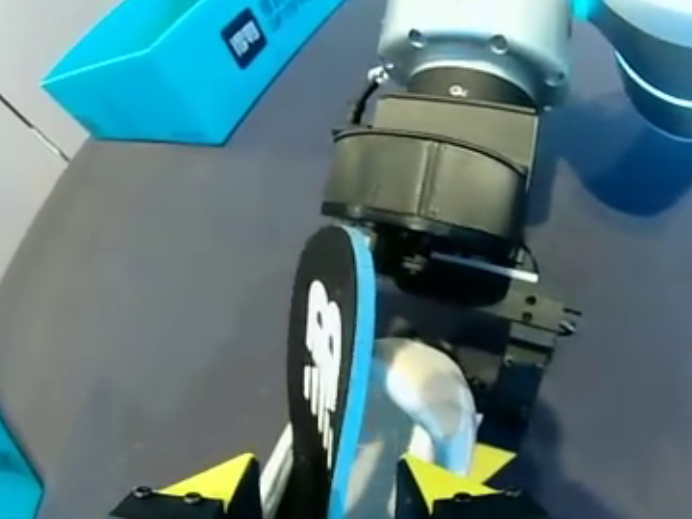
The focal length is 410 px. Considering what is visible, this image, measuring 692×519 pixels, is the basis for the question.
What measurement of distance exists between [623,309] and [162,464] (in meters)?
0.354

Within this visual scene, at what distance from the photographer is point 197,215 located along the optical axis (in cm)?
37.5

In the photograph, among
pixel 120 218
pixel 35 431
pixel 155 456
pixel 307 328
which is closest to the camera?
pixel 307 328

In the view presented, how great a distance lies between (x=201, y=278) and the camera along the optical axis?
33.6cm

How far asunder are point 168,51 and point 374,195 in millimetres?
315

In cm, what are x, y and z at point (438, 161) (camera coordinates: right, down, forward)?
(2.6, -2.8, 11.1)

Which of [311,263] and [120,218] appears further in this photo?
[120,218]

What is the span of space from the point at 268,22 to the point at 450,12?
34.3 centimetres

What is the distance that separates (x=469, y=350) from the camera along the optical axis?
0.812 feet

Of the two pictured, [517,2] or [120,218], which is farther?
[120,218]

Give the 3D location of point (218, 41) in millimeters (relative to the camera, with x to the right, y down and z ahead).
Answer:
(-126, -226, 360)

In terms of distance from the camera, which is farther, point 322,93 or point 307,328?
point 322,93

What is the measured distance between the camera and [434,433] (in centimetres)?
13.5

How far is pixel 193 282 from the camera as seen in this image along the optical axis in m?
0.336

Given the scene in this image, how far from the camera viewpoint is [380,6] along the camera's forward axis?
484mm

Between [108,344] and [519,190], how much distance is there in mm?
365

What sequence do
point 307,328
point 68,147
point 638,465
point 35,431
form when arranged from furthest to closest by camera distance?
point 68,147, point 35,431, point 638,465, point 307,328

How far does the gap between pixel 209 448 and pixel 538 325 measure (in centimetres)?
23.5

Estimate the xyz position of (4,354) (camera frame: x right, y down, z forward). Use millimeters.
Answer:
(-445, 110, 384)

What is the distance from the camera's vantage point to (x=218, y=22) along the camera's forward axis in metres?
0.351

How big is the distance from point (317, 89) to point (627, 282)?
35.1 cm

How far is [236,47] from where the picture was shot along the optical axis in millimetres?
384

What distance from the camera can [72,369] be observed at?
1.094 feet
